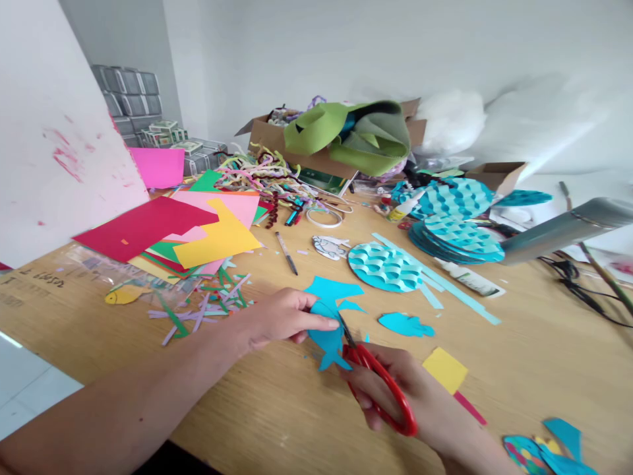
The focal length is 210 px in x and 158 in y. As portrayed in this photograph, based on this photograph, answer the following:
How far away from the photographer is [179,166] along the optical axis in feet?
1.544

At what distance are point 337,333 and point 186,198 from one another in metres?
0.453

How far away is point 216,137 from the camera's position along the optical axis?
46.46 inches

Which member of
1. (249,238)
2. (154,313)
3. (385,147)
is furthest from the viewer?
(385,147)

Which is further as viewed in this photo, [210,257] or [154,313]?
[210,257]

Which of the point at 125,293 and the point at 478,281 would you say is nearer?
the point at 125,293

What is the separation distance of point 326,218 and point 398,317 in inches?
11.80

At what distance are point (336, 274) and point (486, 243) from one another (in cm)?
33.9

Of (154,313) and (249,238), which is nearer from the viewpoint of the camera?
(154,313)

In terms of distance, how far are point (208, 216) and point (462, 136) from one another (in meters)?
0.849

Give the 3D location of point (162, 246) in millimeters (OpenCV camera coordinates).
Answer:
(-270, 21, 308)

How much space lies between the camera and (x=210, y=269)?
31.0cm

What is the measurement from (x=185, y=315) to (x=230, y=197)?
34.7 cm

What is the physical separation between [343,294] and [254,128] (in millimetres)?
562

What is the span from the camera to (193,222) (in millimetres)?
371

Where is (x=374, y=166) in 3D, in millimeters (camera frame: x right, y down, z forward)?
(96, -170, 413)

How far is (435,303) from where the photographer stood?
0.431m

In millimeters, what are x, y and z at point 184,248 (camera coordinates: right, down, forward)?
(-232, 26, 320)

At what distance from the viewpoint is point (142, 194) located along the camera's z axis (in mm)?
356

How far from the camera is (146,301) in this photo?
0.244 meters

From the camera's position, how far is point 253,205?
46.1 cm

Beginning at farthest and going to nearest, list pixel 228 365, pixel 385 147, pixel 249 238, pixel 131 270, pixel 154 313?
pixel 385 147
pixel 249 238
pixel 131 270
pixel 154 313
pixel 228 365

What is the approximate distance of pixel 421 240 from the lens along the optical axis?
552mm
